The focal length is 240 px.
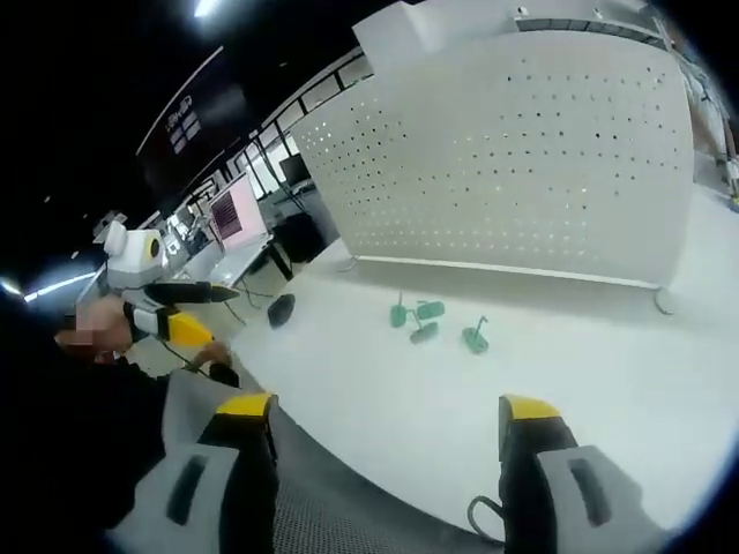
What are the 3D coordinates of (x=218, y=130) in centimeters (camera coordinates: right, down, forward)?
(-46.8, -43.0, 46.8)

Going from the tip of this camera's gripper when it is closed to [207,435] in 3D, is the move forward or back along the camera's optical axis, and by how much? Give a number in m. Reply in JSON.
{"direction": "back", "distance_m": 0.067}

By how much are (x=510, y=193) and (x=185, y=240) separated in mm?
5747

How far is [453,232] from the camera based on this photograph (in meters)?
0.408

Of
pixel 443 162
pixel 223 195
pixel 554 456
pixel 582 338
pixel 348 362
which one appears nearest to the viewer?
pixel 554 456

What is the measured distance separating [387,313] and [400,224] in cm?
17.5

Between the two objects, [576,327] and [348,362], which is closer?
[576,327]

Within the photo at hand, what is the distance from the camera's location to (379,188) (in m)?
0.432

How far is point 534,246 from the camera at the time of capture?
1.088ft

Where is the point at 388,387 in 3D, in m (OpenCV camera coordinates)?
(0.005, 0.138, 0.306)

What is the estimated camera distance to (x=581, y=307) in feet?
0.895

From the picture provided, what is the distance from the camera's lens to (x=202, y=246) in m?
3.691

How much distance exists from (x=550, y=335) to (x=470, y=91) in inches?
13.32

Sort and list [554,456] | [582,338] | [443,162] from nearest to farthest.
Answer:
1. [554,456]
2. [582,338]
3. [443,162]

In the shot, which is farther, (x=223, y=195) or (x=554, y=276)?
(x=223, y=195)

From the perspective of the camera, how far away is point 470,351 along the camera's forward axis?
0.304 metres

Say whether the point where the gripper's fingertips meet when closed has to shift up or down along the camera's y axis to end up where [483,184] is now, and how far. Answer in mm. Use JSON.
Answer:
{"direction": "up", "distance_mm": 201}

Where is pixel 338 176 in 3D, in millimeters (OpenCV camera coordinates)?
(-94, -221, 463)

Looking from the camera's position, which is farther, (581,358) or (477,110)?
(477,110)

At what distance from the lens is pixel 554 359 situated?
240mm

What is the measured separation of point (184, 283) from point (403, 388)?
0.331 meters

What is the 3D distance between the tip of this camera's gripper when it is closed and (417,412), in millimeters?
170

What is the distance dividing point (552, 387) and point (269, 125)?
6.178 metres

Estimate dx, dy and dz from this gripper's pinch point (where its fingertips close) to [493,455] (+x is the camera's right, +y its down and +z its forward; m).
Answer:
(0.100, 0.121, 0.059)

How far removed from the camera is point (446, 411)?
251 mm

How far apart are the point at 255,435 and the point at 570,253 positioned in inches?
16.43

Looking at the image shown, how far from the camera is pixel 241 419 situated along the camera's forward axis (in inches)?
3.00
